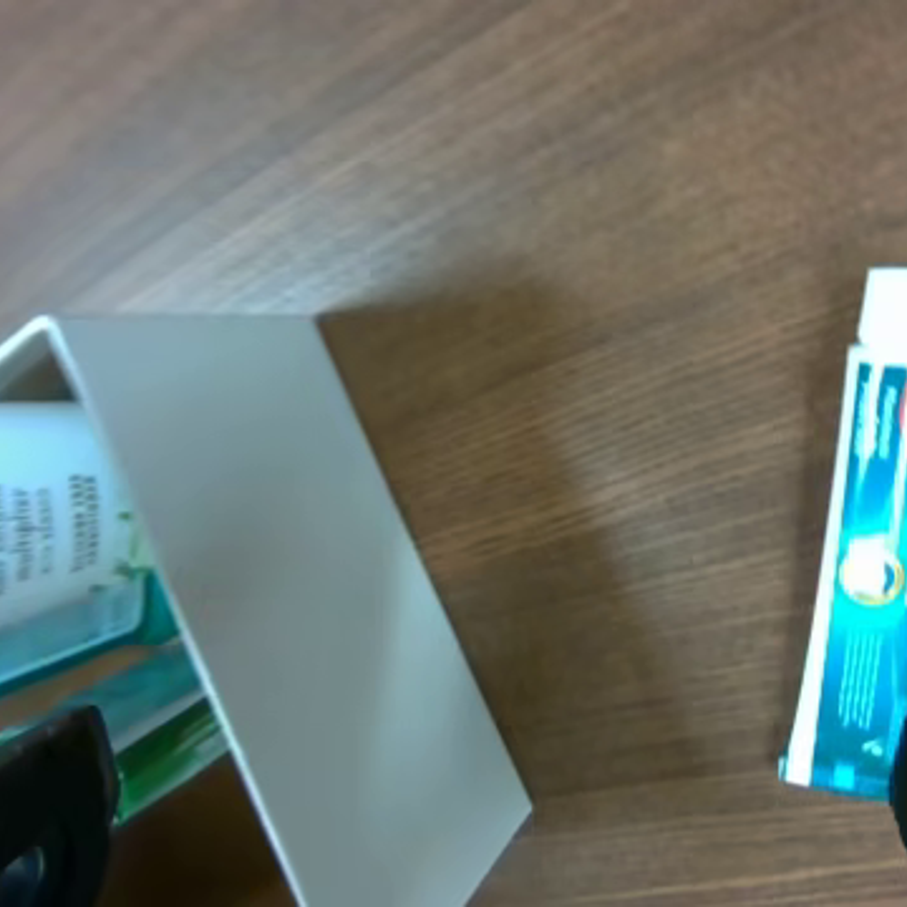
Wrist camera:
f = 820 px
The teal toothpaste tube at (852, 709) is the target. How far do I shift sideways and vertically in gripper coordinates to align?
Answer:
Right: 3.4 in, then down: 3.2 in.
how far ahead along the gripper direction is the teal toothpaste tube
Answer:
About 3.9 in.
